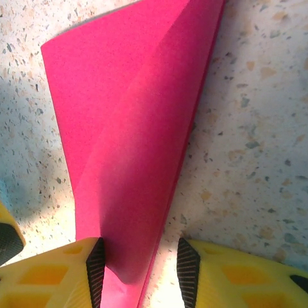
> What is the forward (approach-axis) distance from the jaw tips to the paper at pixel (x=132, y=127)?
1.2 centimeters
